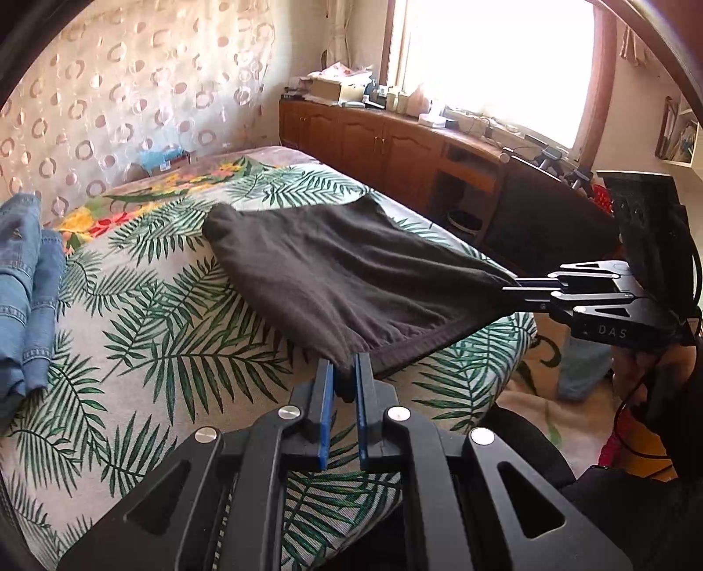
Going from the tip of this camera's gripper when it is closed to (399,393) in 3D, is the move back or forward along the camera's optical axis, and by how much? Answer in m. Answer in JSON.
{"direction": "forward", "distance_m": 0.056}

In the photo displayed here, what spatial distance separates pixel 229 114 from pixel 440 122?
147.9 cm

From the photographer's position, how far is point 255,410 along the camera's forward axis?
16.6 cm

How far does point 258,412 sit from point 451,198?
157.6 centimetres

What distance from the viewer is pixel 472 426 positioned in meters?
0.173

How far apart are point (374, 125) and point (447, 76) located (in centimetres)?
66.5

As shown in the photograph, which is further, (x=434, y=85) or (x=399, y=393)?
(x=434, y=85)

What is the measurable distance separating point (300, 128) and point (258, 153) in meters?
0.707

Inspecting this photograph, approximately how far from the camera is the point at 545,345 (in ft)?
1.584

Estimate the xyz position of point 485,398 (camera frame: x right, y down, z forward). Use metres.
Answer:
(0.115, 0.083, 0.189)

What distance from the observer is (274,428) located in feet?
0.226

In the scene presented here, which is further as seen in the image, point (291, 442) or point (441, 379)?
point (441, 379)

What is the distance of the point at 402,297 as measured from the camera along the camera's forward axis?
186 mm

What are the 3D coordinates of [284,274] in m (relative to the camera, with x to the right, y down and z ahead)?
(-0.040, -0.015, 0.179)

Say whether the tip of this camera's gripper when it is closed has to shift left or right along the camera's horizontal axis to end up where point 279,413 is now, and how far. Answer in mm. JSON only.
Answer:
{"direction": "left", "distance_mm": 19}

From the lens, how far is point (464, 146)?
3.415 ft

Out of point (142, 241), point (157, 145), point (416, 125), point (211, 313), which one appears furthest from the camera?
point (157, 145)

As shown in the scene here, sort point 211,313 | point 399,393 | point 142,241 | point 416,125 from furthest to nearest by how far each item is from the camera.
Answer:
point 416,125, point 142,241, point 211,313, point 399,393

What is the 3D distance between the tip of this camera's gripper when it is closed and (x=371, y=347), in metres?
0.021

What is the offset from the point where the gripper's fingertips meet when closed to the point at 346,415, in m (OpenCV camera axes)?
(0.002, 0.045, 0.041)

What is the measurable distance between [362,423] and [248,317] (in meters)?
0.172

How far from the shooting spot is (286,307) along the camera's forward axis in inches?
6.03

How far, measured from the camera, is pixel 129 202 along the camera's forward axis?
0.865 metres

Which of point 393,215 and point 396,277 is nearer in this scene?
point 396,277

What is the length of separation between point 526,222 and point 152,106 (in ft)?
7.199

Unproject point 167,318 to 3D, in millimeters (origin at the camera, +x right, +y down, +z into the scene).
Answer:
(-162, 20, 210)

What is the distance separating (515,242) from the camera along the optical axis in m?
0.742
